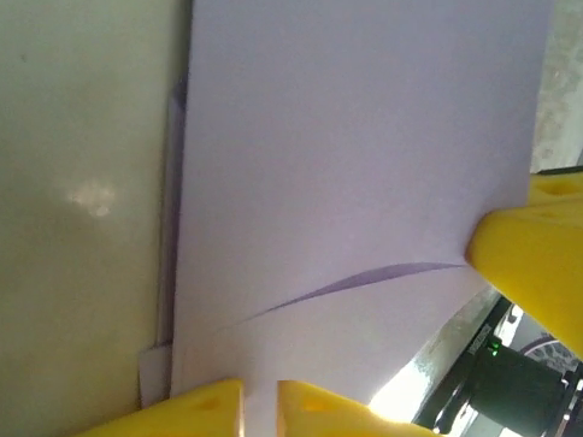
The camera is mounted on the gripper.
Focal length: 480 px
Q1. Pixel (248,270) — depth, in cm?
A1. In camera coordinates, pixel (248,270) has a depth of 8.8 centimeters.

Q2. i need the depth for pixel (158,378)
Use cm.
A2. The distance from the camera to pixel (158,378) is 8.3 centimeters.

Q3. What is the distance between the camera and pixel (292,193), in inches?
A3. From where the picture was taken, pixel (292,193) is about 3.5 inches away.

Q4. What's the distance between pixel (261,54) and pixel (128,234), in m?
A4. A string stretched from pixel (261,54) to pixel (128,234) would measure 0.034 meters.

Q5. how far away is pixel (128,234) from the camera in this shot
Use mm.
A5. Pixel (128,234) has a depth from the camera of 66 millimeters.

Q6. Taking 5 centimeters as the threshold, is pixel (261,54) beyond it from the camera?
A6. yes

